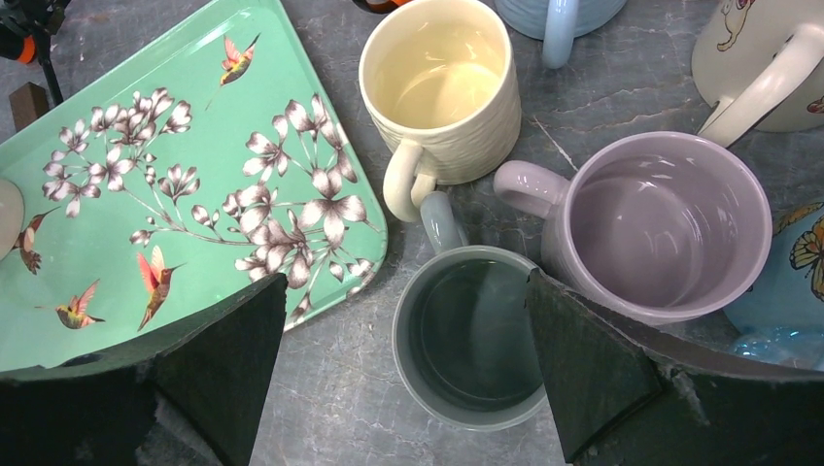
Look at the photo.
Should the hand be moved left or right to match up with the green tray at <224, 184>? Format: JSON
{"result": "left"}
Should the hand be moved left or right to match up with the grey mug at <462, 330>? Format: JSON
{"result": "right"}
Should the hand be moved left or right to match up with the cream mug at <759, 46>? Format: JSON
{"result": "right"}
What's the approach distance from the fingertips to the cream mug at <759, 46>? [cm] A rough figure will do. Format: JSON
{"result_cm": 13}
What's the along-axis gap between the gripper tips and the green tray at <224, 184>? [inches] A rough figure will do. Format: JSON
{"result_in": 7}
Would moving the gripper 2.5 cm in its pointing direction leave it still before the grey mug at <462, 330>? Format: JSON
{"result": true}
